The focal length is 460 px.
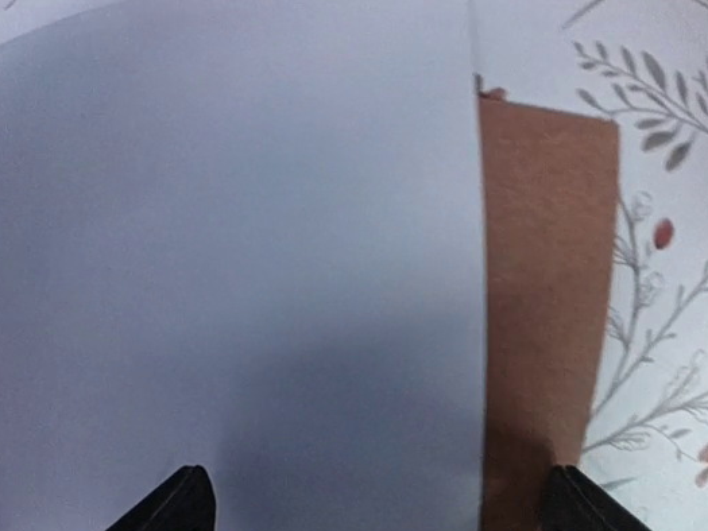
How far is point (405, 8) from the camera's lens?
10.1 cm

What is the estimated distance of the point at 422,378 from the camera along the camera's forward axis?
9.8 cm

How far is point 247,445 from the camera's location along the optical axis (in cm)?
10.3

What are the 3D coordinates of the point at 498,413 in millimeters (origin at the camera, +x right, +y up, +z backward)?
(32, -33, -96)

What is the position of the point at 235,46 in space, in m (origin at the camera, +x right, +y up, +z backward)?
(-0.031, 0.056, -0.106)

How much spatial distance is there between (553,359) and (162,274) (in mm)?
94

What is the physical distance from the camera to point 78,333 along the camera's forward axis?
0.110 metres

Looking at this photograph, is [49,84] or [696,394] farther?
[49,84]

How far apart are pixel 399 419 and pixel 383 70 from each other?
80 millimetres

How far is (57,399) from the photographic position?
0.111m

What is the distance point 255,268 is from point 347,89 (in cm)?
4.7

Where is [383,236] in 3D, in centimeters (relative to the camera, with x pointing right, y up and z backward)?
(0.6, 0.6, -10.0)

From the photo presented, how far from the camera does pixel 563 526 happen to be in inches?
3.12

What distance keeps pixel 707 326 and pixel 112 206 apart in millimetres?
155

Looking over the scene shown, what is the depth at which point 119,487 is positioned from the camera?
0.108 metres

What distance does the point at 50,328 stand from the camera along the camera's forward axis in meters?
0.112

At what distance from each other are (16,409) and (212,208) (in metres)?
0.094

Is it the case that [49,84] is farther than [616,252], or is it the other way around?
[49,84]

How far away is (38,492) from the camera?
4.42 inches

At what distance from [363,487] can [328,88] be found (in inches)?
3.70
